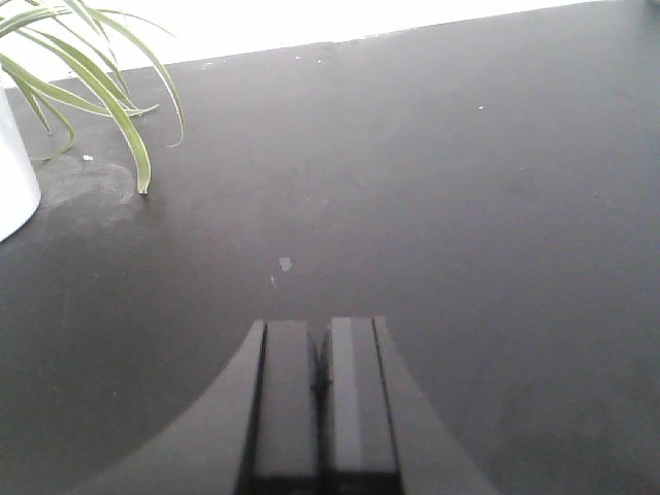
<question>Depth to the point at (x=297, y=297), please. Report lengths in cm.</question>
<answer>About 31.9 centimetres from the camera.</answer>
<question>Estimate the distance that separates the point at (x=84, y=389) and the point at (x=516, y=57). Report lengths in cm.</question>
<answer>Close to 55.2 centimetres.</answer>
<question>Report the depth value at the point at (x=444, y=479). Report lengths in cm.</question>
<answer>Approximately 6.8 centimetres.</answer>
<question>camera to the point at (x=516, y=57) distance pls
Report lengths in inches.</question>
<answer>I'd say 23.3 inches.</answer>
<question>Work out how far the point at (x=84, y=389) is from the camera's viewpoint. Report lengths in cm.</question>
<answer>I'd say 28.2 centimetres.</answer>
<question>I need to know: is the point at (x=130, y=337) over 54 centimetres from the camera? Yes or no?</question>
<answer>no</answer>
